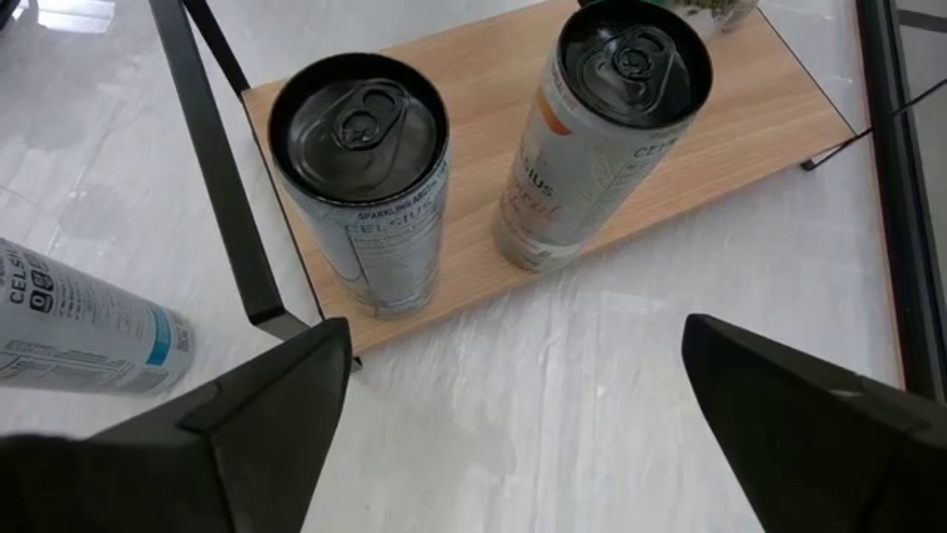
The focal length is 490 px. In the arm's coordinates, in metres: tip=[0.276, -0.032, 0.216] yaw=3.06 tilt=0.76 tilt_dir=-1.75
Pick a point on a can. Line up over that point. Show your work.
Can: at (623, 94)
Where the gripper would land: (459, 429)
Gap right in the image ≈ 0.042 m
Gap up in the image ≈ 0.091 m
Image right, in the arm's axes = (cos(yaw), sin(yaw)) = (cos(3.06), sin(3.06)) = (-0.997, 0.082)
Image up, in the arm's axes = (-sin(yaw), cos(yaw)) = (-0.082, -0.997)
Move = gap right * image right + gap up * image up = 0.042 * (-0.997, 0.082) + 0.091 * (-0.082, -0.997) = (-0.049, -0.087) m
Target = tip + move = (0.276, -0.032) + (-0.049, -0.087) = (0.227, -0.119) m
Distance to move = sqrt((-0.049)^2 + (-0.087)^2) = 0.100 m
Lined up to begin with (within 0.02 m)? 0.100 >= 0.02, so no
